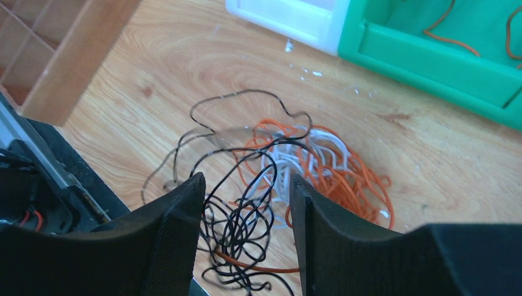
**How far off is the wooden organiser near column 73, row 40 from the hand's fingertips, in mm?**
The fingertips are 318 mm from the wooden organiser near column 73, row 40.

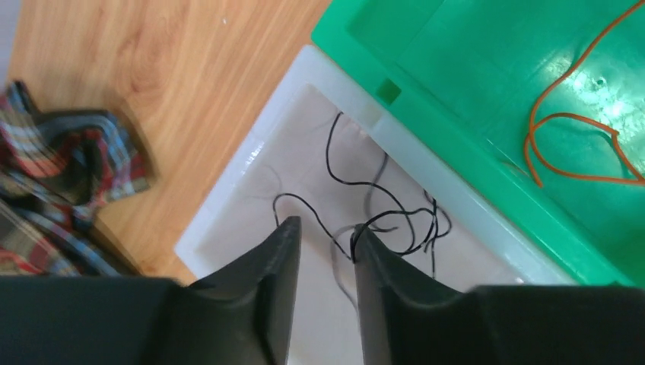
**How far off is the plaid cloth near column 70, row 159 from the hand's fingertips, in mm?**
The fingertips are 247 mm from the plaid cloth near column 70, row 159.

